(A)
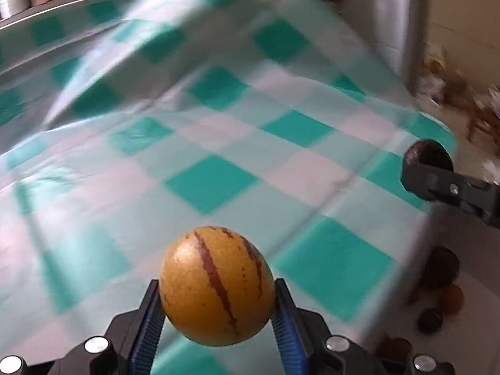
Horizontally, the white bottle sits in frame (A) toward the left.
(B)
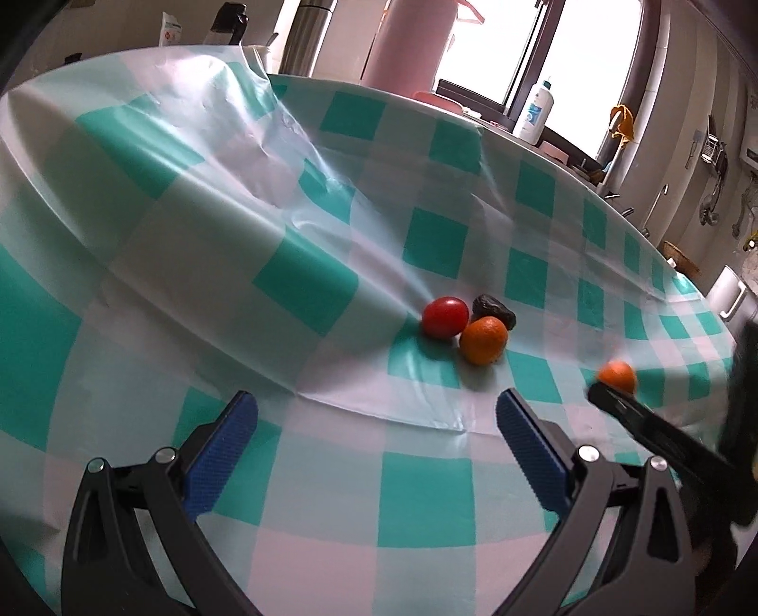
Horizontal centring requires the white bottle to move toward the left.
